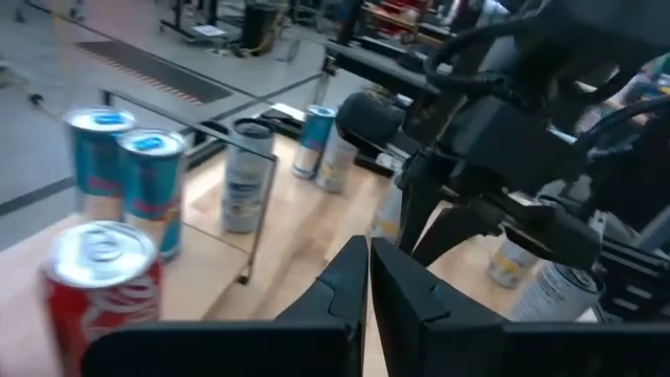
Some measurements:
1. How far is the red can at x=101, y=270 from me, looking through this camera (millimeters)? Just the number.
190
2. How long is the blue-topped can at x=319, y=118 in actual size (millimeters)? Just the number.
140
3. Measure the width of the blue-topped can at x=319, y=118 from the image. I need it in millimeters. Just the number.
48
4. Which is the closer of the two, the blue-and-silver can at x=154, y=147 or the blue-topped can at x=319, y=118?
blue-and-silver can
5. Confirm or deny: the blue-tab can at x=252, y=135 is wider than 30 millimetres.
Yes.
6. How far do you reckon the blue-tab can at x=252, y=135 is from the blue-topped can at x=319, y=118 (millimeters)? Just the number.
202
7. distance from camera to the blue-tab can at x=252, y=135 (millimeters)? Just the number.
416
